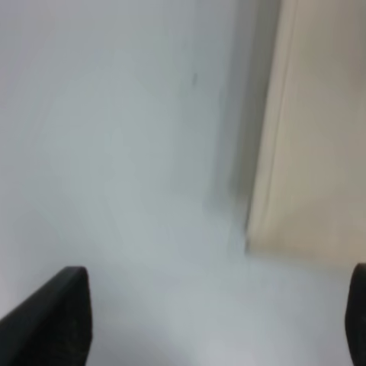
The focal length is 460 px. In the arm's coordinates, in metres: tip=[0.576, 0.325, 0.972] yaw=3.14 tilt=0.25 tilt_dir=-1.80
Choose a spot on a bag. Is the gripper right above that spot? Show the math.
Bag: at (347, 152)
Where the gripper would land: (191, 175)
Gap right in the image: about 0.107 m
Gap up in the image: about 0.019 m
Image right, in the arm's axes = (cos(yaw), sin(yaw)) = (cos(3.14), sin(3.14)) = (-1.000, 0.002)
Image up, in the arm's axes = (-sin(yaw), cos(yaw)) = (-0.002, -1.000)
Move = gap right * image right + gap up * image up = 0.107 * (-1.000, 0.002) + 0.019 * (-0.002, -1.000) = (-0.107, -0.019) m
Target = tip + move = (0.576, 0.325) + (-0.107, -0.019) = (0.469, 0.306) m
Length of the move = sqrt((-0.107)^2 + (-0.019)^2) = 0.109 m
Lined up (within 0.02 m)? 0.109 >= 0.02, so no
